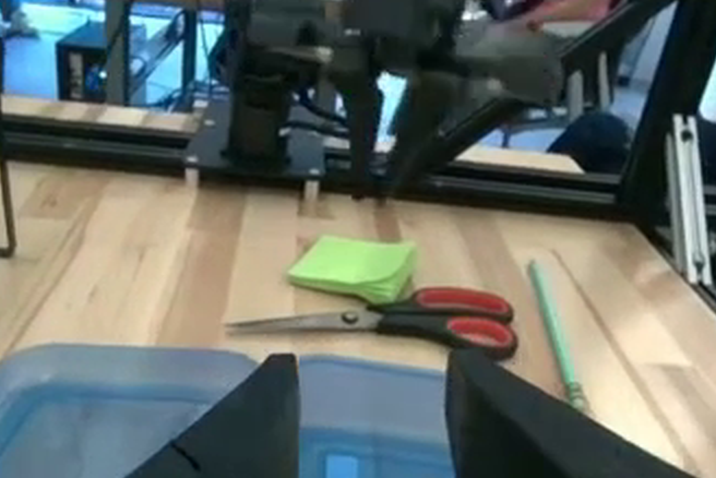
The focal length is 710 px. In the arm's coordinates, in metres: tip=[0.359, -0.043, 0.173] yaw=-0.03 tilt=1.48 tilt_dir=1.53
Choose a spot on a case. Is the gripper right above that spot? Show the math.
Case: pixel (38, 452)
Going straight down, the gripper lands: below the image
Offset right in the image ≈ -0.115 m
Offset up in the image ≈ 0.171 m
Image right, in the arm's axes = (cos(yaw), sin(yaw)) = (cos(-0.03), sin(-0.03)) = (1.000, -0.030)
Image up, in the arm's axes = (-sin(yaw), cos(yaw)) = (0.030, 1.000)
Move = offset right * image right + offset up * image up = -0.115 * (1.000, -0.030) + 0.171 * (0.030, 1.000) = (-0.110, 0.174) m
New position = tip + move = (0.359, -0.043) + (-0.110, 0.174) = (0.249, 0.131) m
Length of the move = sqrt((-0.110)^2 + 0.174^2) = 0.206 m
Lined up (within 0.02 m)? 0.206 >= 0.02, so no
